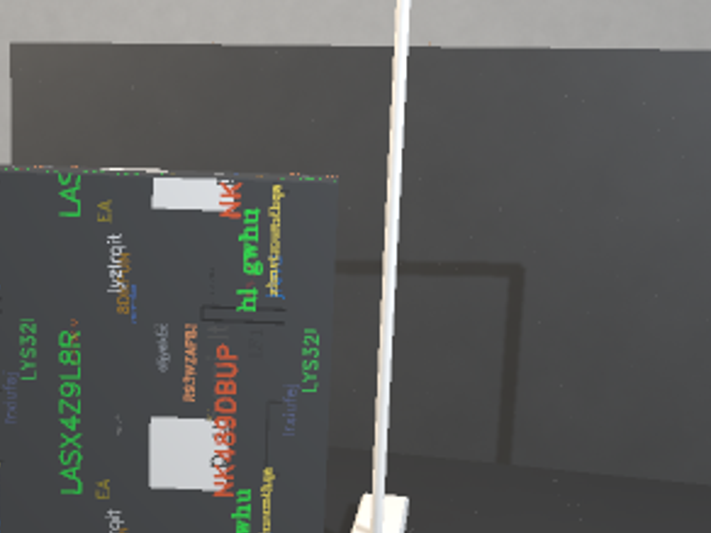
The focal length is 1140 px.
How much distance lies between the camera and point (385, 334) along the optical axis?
643 millimetres

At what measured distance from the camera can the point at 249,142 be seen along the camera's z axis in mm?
1187

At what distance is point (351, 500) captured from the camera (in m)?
0.760

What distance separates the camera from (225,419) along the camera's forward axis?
1.443 ft

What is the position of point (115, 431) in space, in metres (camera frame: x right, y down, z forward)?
(-0.094, 0.065, 0.440)

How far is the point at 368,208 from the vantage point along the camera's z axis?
117.0 cm

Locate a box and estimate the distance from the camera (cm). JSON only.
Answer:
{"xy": [127, 439], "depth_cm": 44.0}

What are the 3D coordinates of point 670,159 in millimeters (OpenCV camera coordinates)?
(296, -100, 1110)

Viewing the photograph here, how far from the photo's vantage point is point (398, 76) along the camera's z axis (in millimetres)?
627

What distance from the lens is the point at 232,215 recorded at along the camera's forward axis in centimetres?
43.1

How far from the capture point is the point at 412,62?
3.762 ft
